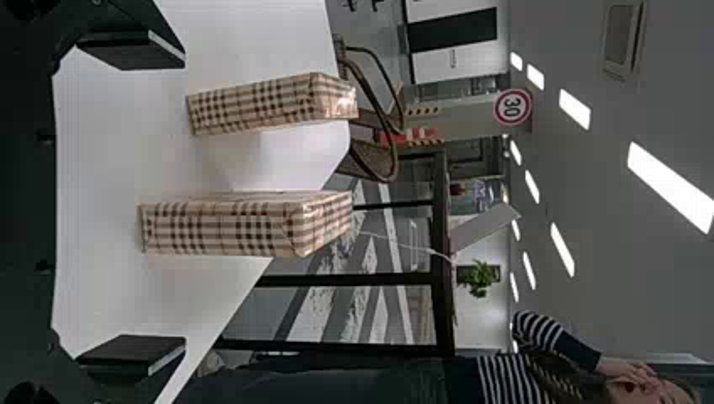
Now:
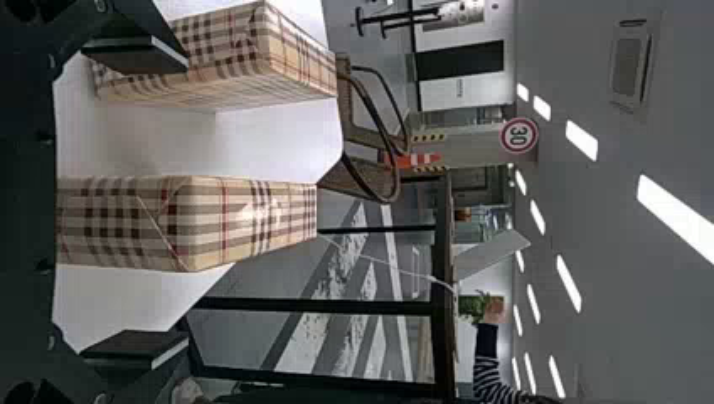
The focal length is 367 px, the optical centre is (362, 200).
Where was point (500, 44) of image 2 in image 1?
[493, 12]
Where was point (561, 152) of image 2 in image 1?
[554, 122]
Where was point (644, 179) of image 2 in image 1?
[634, 146]
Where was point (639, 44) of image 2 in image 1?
[631, 10]
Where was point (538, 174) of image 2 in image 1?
[532, 144]
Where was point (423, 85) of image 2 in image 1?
[416, 57]
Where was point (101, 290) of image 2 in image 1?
[203, 271]
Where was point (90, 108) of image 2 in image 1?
[188, 143]
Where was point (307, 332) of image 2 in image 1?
[313, 306]
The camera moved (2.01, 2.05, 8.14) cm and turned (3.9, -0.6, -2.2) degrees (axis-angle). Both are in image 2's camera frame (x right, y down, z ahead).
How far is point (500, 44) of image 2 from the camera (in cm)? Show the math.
In image 1: (493, 12)
Lens distortion: small
Corrected for the turn = (493, 12) rotated by (-3.9, 0.6, 2.2) degrees = (500, 47)
Shift in y = 47 - 44 = 3 px, too small to triangulate
Depth by eye ≈ 945.7 cm
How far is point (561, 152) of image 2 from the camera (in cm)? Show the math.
In image 1: (554, 122)
Lens distortion: small
Corrected for the turn = (554, 122) rotated by (-3.9, 0.6, 2.2) degrees = (559, 155)
Shift in y = 155 - 152 = 3 px, too small to triangulate
Depth by eye ≈ 599.4 cm
